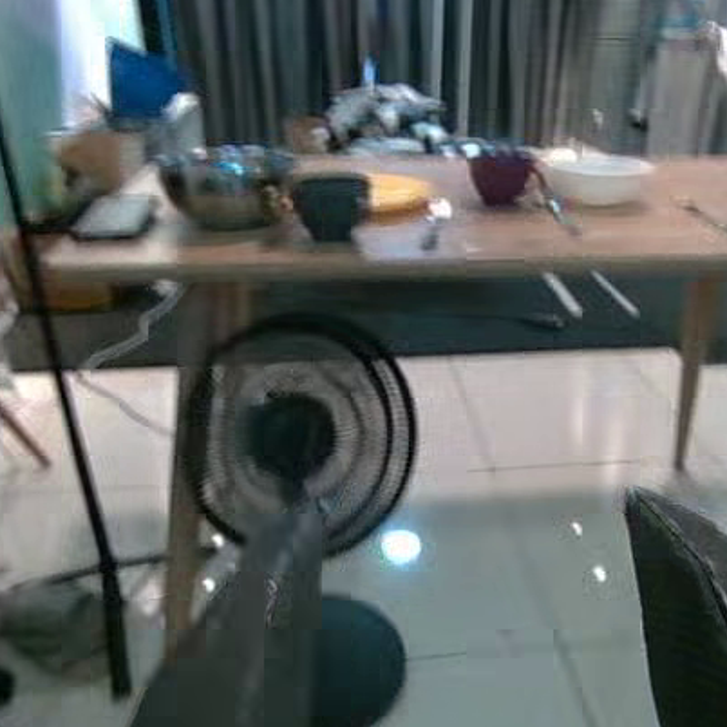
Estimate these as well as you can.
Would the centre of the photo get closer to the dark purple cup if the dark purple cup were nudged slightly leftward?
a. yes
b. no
a
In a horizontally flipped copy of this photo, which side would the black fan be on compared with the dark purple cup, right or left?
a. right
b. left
a
